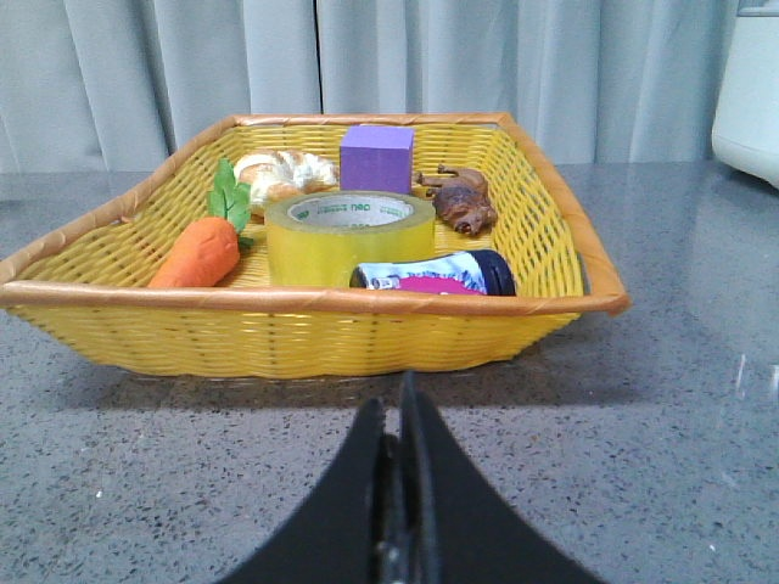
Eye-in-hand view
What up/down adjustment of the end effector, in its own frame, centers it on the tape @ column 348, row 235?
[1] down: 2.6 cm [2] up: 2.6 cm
1

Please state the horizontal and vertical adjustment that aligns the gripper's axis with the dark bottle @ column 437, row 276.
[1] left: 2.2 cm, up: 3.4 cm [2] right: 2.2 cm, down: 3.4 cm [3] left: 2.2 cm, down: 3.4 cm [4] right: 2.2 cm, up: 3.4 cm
2

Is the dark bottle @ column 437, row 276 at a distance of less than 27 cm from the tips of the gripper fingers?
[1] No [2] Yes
2

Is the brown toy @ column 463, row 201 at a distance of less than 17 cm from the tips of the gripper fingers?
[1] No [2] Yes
1

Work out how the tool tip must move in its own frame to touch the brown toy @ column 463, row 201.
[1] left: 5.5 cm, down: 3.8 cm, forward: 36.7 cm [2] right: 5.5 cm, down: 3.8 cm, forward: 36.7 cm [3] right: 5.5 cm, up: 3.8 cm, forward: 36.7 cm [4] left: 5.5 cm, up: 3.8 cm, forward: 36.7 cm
2

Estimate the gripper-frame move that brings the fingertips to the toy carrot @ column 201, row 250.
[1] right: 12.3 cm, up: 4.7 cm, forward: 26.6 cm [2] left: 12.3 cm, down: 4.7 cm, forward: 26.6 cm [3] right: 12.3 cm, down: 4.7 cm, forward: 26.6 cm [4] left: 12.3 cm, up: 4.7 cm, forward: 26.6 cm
2

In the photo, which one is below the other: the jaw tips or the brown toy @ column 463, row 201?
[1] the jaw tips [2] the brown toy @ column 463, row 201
1

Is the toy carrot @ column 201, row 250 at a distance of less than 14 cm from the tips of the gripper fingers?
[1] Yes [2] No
2

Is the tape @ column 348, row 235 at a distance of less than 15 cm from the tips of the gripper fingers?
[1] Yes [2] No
2

